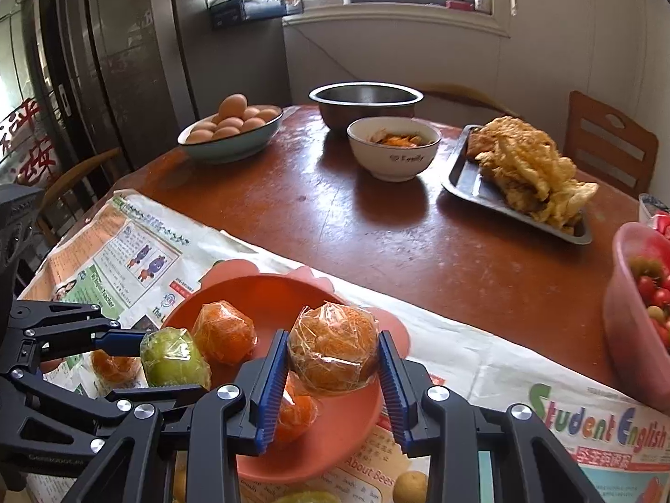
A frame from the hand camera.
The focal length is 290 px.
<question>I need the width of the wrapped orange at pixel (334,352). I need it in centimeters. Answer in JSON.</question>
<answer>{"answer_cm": 3.4}</answer>
